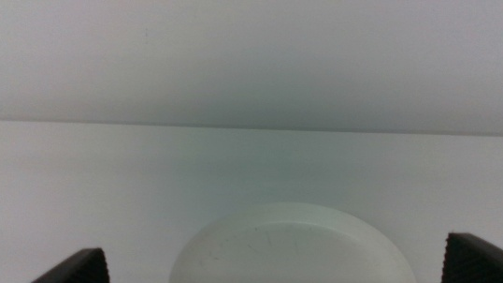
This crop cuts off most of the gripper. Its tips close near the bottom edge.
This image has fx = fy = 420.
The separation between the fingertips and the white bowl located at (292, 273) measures 23.7 cm.
